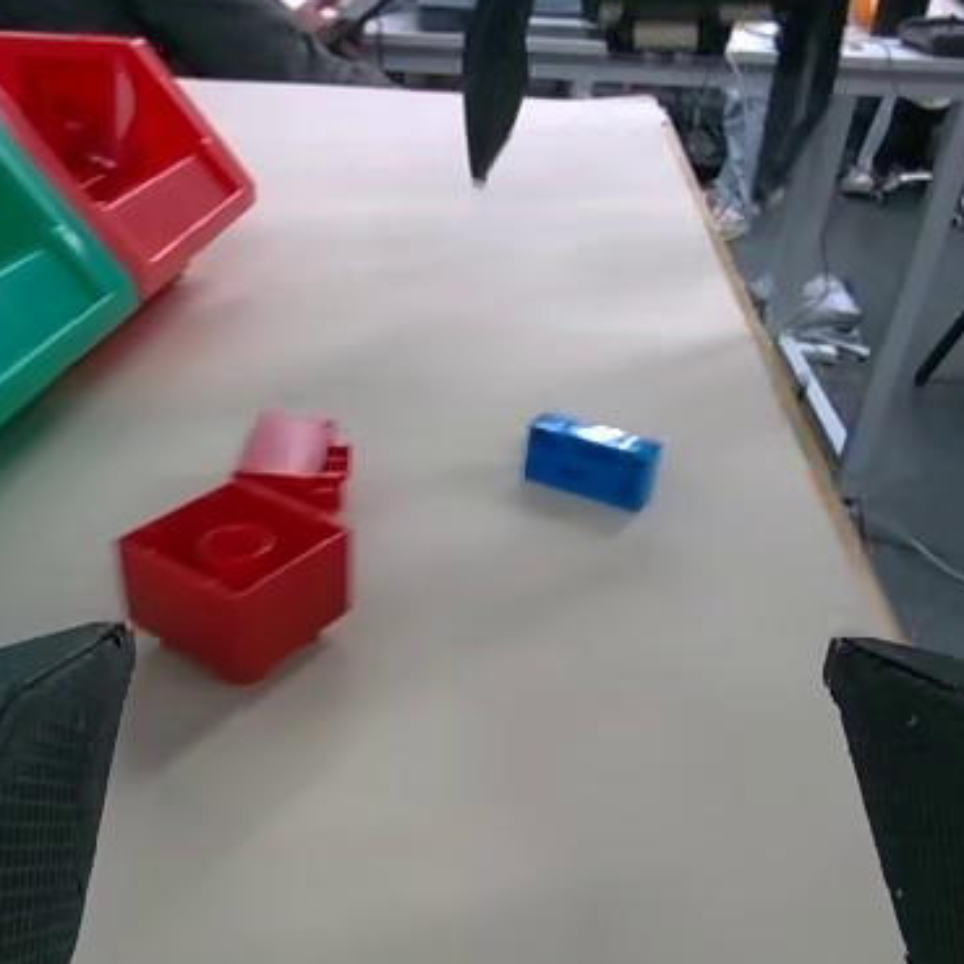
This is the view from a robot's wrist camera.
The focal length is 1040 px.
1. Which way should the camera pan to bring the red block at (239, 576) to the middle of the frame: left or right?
left
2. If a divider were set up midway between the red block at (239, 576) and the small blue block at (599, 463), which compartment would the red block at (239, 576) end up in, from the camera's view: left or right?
left
